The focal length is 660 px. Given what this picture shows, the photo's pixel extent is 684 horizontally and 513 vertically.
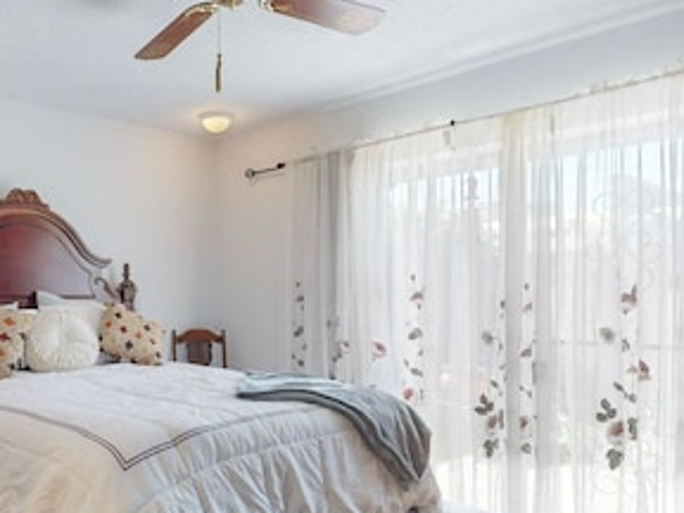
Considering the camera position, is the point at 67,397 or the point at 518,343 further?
the point at 518,343

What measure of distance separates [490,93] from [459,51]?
0.31m

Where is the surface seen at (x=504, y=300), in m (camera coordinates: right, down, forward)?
(0.79, 0.23, 3.56)

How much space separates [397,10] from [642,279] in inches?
62.4

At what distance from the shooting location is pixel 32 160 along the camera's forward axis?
159 inches

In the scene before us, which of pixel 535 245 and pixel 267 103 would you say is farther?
pixel 267 103

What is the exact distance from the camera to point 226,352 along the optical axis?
196 inches

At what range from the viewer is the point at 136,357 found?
3.68 metres

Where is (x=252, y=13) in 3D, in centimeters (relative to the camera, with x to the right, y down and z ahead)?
(-41, -106, 294)

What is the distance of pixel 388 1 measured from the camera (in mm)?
2953

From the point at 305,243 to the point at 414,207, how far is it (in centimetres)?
84

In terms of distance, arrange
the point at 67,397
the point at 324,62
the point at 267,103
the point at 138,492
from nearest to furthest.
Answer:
the point at 138,492
the point at 67,397
the point at 324,62
the point at 267,103

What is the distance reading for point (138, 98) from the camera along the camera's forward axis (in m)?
4.06

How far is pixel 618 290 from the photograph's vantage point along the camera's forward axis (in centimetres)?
321

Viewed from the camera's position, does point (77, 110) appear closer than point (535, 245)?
No

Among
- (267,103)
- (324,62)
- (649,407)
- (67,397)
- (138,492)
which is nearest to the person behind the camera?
(138,492)

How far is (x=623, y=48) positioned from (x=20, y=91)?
10.6ft

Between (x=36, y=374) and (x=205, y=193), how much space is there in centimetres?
233

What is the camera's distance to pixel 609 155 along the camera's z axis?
329 centimetres

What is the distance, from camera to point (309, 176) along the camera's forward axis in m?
4.46

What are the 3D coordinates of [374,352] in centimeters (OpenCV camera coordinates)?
(16, 59, 405)

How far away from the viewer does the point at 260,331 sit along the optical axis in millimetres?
4761

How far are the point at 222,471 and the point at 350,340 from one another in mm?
2317
